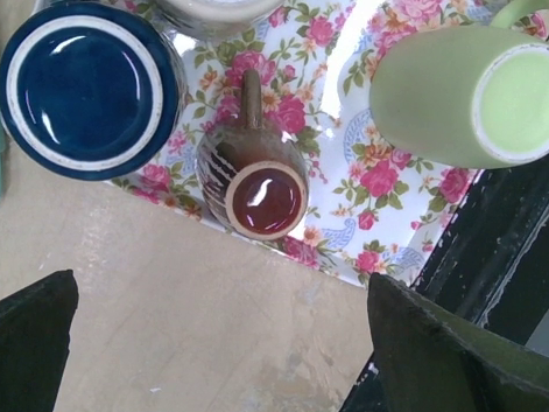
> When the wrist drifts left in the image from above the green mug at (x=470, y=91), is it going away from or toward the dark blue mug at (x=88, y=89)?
toward
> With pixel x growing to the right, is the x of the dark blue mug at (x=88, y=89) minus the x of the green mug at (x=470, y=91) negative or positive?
negative
